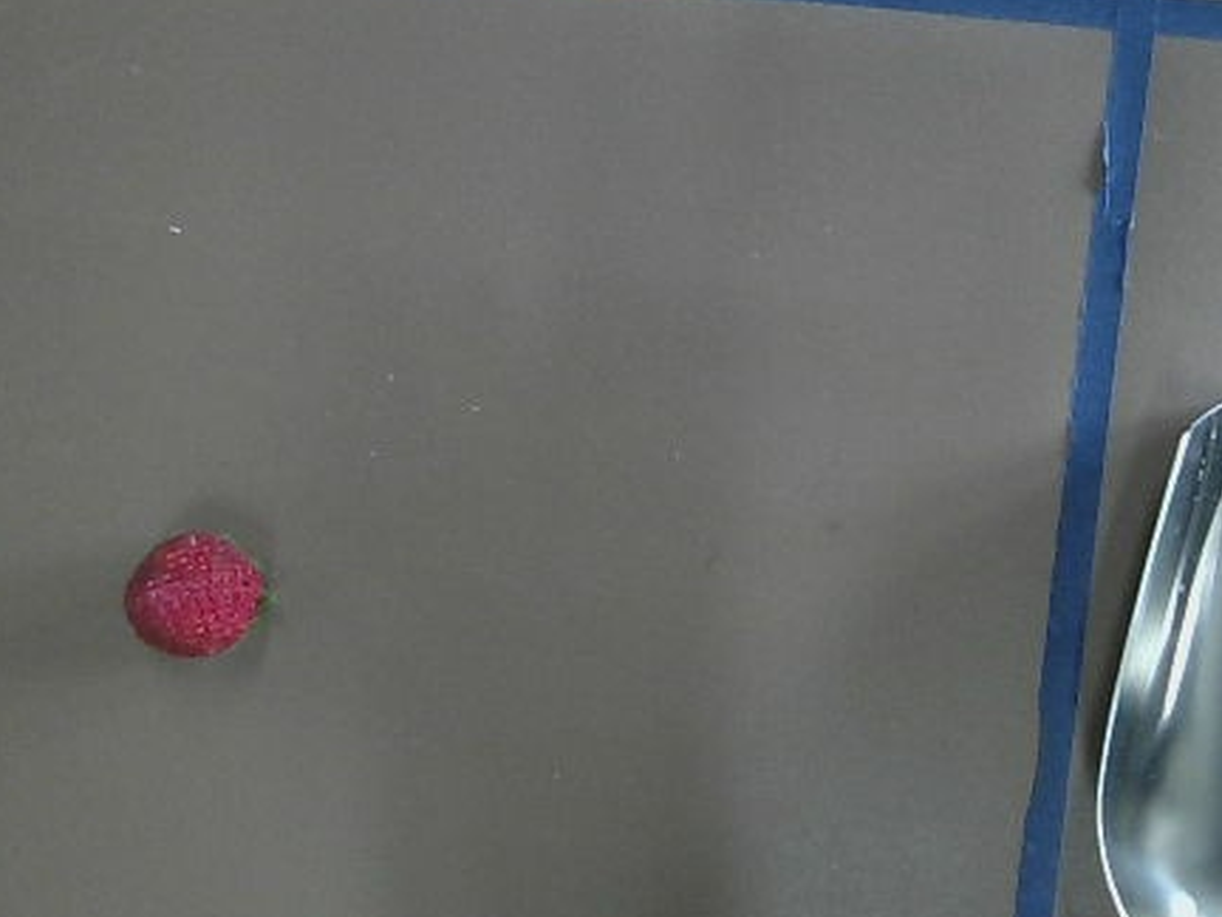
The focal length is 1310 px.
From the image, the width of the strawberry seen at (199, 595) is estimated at 3 cm.
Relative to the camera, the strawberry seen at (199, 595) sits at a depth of 32 cm.
